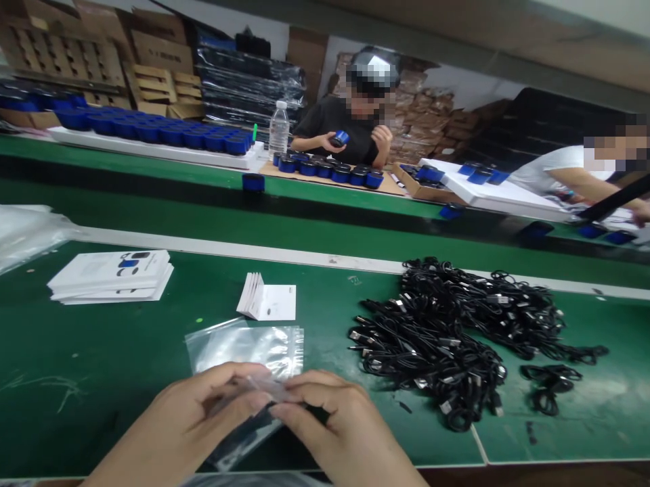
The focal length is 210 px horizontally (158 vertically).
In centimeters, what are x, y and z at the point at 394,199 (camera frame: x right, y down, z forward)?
(24.4, -20.3, 74.7)

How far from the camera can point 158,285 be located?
0.961ft

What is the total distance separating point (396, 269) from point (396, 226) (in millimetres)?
373

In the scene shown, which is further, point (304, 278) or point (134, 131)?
point (134, 131)

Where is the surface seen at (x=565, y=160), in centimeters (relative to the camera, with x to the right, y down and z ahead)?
(117.8, -54.0, 104.5)

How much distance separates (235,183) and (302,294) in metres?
0.497

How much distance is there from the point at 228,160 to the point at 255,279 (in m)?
0.586

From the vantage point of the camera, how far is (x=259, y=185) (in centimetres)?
59.2

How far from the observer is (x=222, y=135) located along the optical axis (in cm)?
66.3

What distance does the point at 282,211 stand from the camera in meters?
0.636

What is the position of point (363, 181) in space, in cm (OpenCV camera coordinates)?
(13.4, -28.5, 74.0)

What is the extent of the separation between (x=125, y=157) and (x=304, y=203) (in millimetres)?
546

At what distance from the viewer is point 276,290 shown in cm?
33.7

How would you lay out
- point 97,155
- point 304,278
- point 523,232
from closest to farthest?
point 304,278, point 97,155, point 523,232

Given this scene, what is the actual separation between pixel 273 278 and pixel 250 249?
0.092 meters

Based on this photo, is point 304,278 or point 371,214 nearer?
point 304,278

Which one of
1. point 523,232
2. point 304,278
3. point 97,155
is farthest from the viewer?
point 523,232

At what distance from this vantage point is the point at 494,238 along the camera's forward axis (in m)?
0.848

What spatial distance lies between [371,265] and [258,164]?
640 millimetres

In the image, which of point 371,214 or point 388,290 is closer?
point 388,290

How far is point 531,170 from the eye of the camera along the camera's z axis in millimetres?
1234

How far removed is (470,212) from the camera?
2.655 ft

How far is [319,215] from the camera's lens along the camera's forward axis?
65.6 centimetres
